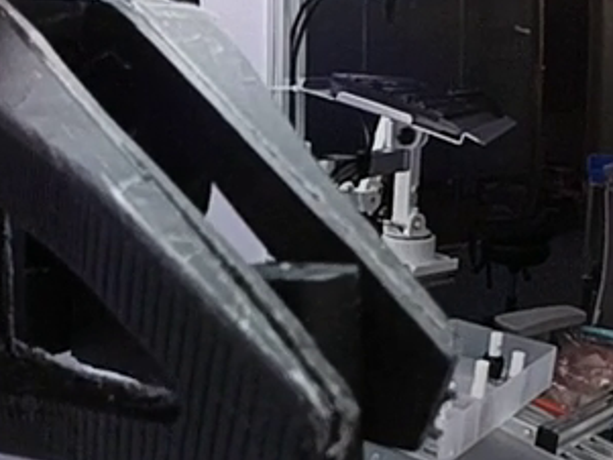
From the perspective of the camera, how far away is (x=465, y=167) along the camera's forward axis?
4131 millimetres

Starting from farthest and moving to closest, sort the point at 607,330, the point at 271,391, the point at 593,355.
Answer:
1. the point at 607,330
2. the point at 593,355
3. the point at 271,391

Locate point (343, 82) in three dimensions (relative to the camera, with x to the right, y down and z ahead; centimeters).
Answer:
(3.8, -15.1, 70.0)

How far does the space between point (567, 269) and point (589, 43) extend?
5.772ft

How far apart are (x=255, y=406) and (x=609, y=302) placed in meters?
1.665

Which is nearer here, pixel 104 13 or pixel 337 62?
pixel 104 13

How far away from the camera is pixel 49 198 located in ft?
0.218

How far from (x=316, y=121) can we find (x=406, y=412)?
674mm

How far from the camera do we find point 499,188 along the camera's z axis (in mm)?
4275

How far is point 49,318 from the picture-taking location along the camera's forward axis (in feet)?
0.343

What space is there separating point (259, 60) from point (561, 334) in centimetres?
103.9

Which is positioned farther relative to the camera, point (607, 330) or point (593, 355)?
point (607, 330)

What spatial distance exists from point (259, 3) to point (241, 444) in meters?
0.688

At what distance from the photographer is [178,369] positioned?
6.3 cm

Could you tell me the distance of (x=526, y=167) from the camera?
14.321 feet

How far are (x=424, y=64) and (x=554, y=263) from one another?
1.365 meters

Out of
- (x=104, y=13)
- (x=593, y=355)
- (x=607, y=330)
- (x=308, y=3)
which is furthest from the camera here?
(x=607, y=330)

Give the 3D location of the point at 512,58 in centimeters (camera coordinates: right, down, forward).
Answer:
(129.7, -109.9, 418.5)

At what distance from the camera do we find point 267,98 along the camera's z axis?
0.323 ft

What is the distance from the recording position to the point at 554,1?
4.293m

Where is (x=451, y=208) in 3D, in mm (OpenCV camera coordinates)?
(845, -130, 4006)

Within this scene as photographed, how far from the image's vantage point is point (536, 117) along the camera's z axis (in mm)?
4348

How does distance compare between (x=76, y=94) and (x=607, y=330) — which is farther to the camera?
(x=607, y=330)
